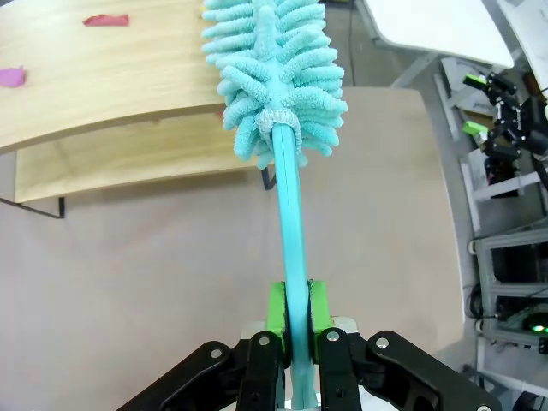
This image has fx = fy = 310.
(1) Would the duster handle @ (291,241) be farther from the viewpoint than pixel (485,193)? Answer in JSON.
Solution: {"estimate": false}
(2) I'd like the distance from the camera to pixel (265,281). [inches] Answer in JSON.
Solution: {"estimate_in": 21.3}
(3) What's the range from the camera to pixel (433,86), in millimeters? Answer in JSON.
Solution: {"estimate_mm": 1815}
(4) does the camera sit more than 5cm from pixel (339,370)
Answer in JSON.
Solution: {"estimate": true}
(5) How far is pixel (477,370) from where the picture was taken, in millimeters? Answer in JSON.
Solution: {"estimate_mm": 1626}
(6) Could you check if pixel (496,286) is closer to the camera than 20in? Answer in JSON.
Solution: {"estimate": false}
